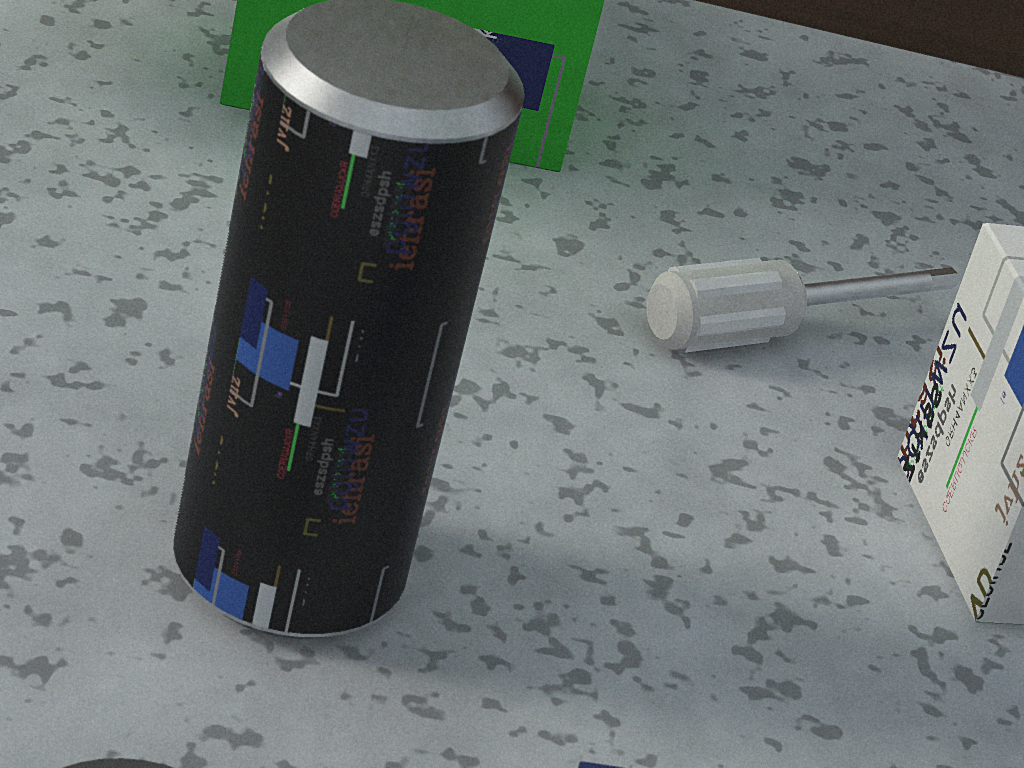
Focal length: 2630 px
Operator: Tell which is farther away: the can @ (342, 312) or the screwdriver @ (758, 300). Answer in a sentence.
Robot: Of the can @ (342, 312) and the screwdriver @ (758, 300), the one farther from the camera is the screwdriver.
Operator: The surface at (882, 21) or the surface at (358, 598): which one is nearer the camera? Answer in a sentence.
Robot: Of the surface at (882, 21) and the surface at (358, 598), nearest the camera position is the surface at (358, 598).
Operator: distance camera the surface at (302, 409)
In cm, please. Round it. Answer in a sentence.
Robot: The depth at the surface at (302, 409) is 54 cm.
Operator: Between the surface at (957, 418) and the surface at (387, 278), which is at greater depth? Answer in a sentence.
Robot: For the surface at (957, 418) versus the surface at (387, 278), the deeper object is the surface at (957, 418).
Operator: Is the camera more than 70 cm away from the surface at (398, 480)?
Robot: no
Operator: How far from the screwdriver @ (758, 300) is the surface at (302, 409), in cm? Round it. Answer in a sentence.
Robot: The vector from the surface at (302, 409) to the screwdriver @ (758, 300) has a length of 20 cm.
Operator: From this vantage point, how far off is the surface at (105, 464), in cm? Round it. Answer in a sentence.
Robot: The distance from the camera to the surface at (105, 464) comes out to 61 cm.
